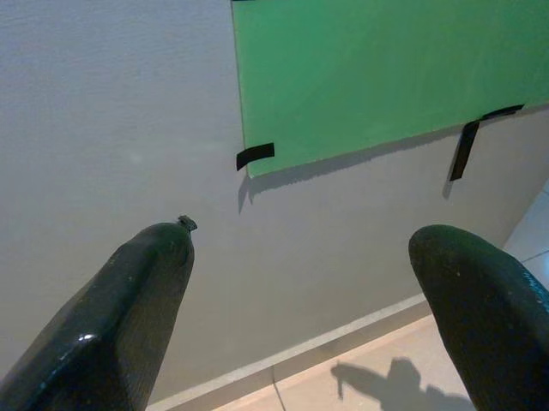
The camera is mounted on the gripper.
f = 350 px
Query: the depth at the spot at column 486, row 20 in centimetres?
Result: 38.0 cm.
Query: Estimate the camera's range to the spot at column 286, row 193. Give it in centimetres.
Result: 43.0 cm.
Query: How far away from the viewer does the spot at column 262, row 95 sit in centimetres?
Result: 33.5 cm.
Query: Please tell me the depth of the spot at column 352, row 223 as seen from the camera. Give it in centimetres.
Result: 52.2 cm.
Query: Find the depth of the spot at column 354, row 218. Give it in centimetres.
Result: 51.6 cm.
